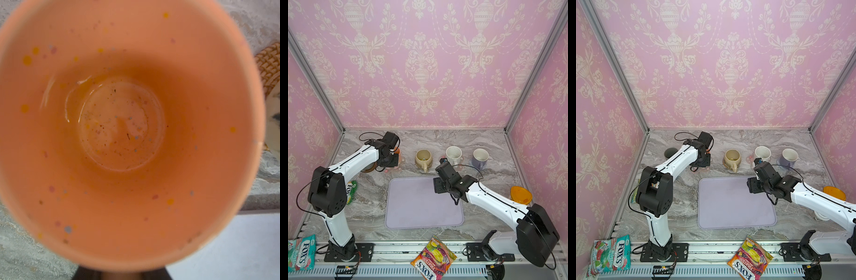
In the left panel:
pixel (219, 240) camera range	19.7 cm
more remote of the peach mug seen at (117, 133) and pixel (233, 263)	Pixel (233, 263)
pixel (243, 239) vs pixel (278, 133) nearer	Pixel (278, 133)
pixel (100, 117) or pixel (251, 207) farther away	Pixel (251, 207)
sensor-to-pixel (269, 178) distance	19.5 cm
